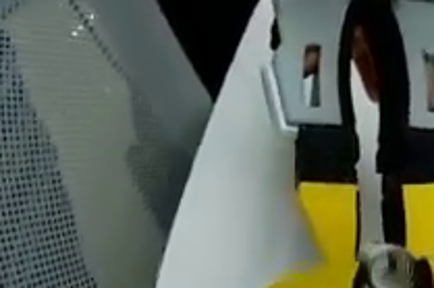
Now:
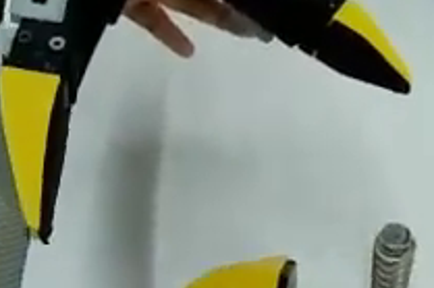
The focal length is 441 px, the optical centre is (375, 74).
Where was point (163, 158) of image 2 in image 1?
hidden
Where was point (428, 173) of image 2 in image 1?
out of view
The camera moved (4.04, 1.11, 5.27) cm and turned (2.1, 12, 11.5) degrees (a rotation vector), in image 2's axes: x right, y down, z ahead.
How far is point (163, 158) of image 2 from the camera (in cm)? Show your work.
Same point in image 1: hidden, so can't triangulate
Depth by eye ≈ 25.5 cm
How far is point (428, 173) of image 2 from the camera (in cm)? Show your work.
Same point in image 1: out of view, so can't triangulate
Depth by eye ≈ 25.9 cm
